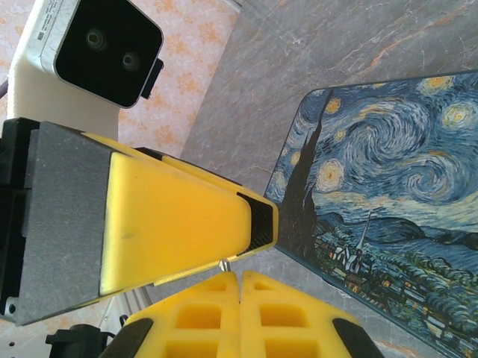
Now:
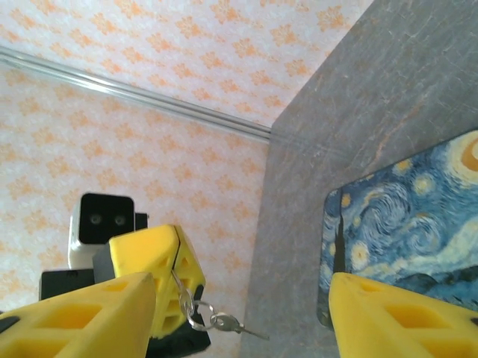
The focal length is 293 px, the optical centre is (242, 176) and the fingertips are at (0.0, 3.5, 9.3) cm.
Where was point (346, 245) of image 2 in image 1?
[316, 159]
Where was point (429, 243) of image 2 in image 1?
[434, 190]
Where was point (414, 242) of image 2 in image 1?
[413, 182]
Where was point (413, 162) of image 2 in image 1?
[455, 82]
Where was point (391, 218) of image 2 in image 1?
[391, 145]
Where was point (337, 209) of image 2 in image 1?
[318, 113]
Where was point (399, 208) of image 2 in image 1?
[408, 136]
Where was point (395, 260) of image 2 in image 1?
[377, 195]
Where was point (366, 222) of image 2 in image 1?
[352, 140]
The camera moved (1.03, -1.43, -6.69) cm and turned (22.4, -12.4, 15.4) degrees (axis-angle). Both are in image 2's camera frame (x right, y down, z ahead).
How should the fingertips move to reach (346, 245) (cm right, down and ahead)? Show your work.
In image 1: (316, 159)
Lens distortion: small
With the camera's turn undone = (316, 159) rotated by (-22.4, 12.4, -15.4) degrees = (402, 248)
Disparity in x = 402 - 346 = 56 px
Pixels from centre = 402 - 242 = 160 px
Depth = (focal length * move right - pixels from centre * move ahead) / disparity = (293 * 1.03 - 160 * (-6.69)) / 56 = (301.79 - (-1070.4)) / 56 = 1372.19 / 56 = 24.5 cm
Right of the camera = (x - centre x) * depth / focal length = (346 - 242) * 24.5 / 293 = 8.7 cm
Down from the camera = (y - centre y) * depth / focal length = (245 - 176) * 24.5 / 293 = 5.8 cm
Offset = (right, down, depth) - fingertips = (8.7, 5.8, 24.5) - (0.0, 3.5, 9.3) = (8.7, 2.3, 15.2) cm
Between the fingers? no
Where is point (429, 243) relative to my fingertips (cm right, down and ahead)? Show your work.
In image 1: (434, 190)
Lens distortion: small
With the camera's turn undone = (434, 190) rotated by (-22.4, 12.4, -15.4) degrees = (574, 248)
Disparity in x = 574 - 429 = 145 px
Pixels from centre = 574 - 242 = 332 px
Depth = (focal length * move right - pixels from centre * move ahead) / disparity = (293 * 1.03 - 332 * (-6.69)) / 145 = (301.79 - (-2221.08)) / 145 = 2522.87 / 145 = 17.4 cm
Right of the camera ~ 11.3 cm
Down from the camera ~ 4.0 cm
Offset = (right, down, depth) - fingertips = (11.3, 4.0, 17.4) - (0.0, 3.5, 9.3) = (11.3, 0.5, 8.1) cm
Between the fingers? no
